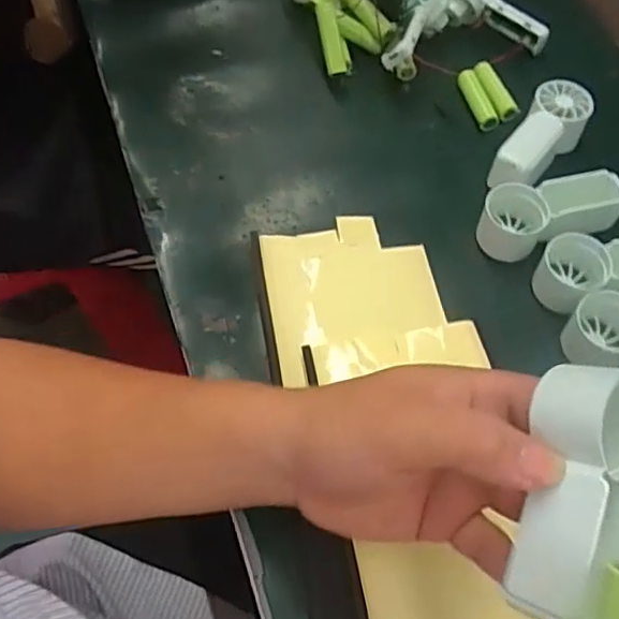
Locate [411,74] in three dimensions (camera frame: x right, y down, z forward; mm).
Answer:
(77, -177, 501)

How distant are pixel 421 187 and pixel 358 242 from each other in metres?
0.077

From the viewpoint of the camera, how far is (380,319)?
39.9cm

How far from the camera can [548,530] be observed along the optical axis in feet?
0.730

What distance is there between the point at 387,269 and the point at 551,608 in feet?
0.787

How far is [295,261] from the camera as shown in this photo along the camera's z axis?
40.9cm

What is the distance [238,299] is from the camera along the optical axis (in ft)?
1.344

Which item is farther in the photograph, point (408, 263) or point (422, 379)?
point (408, 263)

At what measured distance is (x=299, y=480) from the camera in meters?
0.267

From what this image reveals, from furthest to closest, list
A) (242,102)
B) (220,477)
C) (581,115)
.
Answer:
(242,102) → (581,115) → (220,477)

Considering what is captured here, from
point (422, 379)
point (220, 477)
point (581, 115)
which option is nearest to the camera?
point (422, 379)

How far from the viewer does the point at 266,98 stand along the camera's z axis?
0.490 meters

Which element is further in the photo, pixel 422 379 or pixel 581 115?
pixel 581 115

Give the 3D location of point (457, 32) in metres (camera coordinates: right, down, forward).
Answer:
(0.120, -0.223, 0.535)

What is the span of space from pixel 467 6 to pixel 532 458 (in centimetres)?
41.3

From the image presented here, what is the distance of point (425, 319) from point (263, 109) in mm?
204

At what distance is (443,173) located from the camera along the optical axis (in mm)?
468

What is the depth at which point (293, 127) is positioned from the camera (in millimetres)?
480

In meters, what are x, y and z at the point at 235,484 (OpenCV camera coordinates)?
(-0.033, 0.077, 0.292)

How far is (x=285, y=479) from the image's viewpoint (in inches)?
10.74

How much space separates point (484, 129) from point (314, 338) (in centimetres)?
21.2

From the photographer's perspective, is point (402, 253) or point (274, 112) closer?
point (402, 253)

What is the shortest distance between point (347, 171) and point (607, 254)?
0.183m
